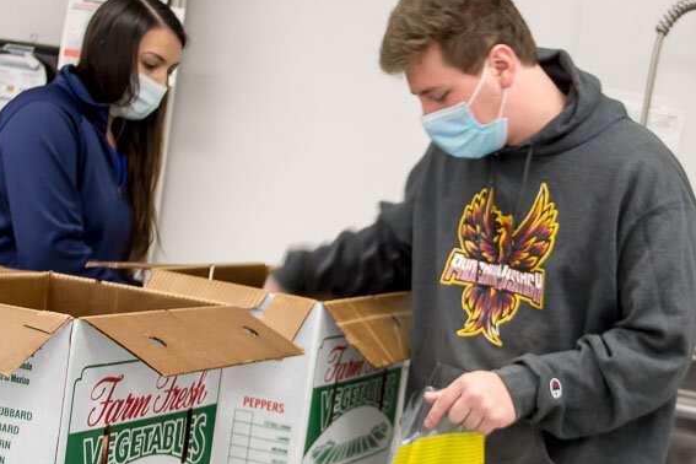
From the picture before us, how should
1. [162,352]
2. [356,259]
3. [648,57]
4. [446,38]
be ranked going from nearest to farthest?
[162,352] < [446,38] < [356,259] < [648,57]

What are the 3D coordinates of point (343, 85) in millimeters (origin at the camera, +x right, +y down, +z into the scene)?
(-13, -402, 2824)

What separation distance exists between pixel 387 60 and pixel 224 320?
0.44 metres

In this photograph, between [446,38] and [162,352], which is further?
[446,38]

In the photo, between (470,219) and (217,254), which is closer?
(470,219)

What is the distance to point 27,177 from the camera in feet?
5.76

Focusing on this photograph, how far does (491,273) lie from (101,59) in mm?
893

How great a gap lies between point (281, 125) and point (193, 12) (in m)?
0.41

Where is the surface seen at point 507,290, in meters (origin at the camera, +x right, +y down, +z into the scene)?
(0.22, 0.08, 1.44)

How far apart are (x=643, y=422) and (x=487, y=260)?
32cm

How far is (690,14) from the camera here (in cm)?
253

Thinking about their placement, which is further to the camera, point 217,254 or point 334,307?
point 217,254

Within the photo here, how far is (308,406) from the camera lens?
1.57m

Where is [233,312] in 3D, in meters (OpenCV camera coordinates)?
(-0.16, 0.11, 1.41)

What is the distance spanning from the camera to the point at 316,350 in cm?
156

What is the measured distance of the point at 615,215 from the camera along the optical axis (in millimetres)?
1358

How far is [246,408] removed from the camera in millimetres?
1594

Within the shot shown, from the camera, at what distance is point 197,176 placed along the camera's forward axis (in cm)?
295

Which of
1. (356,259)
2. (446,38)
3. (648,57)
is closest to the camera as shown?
(446,38)

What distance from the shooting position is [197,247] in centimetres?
295

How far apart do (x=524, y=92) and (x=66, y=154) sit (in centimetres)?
82

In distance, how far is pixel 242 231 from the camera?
2.92 metres

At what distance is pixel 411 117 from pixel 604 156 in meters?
1.37
